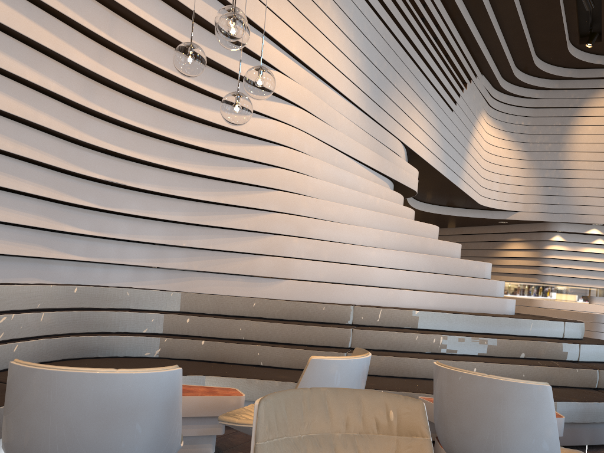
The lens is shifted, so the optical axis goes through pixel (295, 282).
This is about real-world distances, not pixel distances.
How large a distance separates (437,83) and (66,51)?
5.89 metres

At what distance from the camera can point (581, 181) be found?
34.5 ft

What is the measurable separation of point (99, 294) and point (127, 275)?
27 centimetres

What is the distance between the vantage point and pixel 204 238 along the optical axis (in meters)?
4.11

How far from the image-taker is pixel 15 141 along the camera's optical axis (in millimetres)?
2765

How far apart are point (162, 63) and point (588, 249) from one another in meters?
10.4

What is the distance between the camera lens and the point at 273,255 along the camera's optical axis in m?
4.28

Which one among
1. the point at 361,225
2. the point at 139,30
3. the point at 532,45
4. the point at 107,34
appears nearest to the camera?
the point at 107,34

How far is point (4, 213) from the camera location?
2.89 meters

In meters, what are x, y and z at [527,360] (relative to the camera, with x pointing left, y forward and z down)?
(-2.03, 4.56, 0.68)

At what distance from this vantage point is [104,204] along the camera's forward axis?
3531 mm

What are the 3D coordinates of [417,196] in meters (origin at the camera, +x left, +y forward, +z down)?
(-2.38, 10.22, -1.69)

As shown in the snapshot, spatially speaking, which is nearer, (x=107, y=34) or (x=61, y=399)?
(x=61, y=399)

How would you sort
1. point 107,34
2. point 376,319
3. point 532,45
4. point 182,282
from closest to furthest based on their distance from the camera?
point 107,34, point 182,282, point 376,319, point 532,45

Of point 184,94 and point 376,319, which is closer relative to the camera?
point 184,94

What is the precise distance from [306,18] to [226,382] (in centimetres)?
303

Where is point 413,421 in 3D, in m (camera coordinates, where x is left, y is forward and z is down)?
(-0.36, 1.59, 0.43)

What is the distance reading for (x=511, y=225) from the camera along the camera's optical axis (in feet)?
38.3

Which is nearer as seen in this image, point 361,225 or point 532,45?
point 361,225

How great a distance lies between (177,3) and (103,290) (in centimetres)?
201

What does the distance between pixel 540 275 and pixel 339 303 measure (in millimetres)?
8542

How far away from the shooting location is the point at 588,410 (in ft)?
12.8

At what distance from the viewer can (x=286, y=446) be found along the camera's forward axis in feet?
4.91
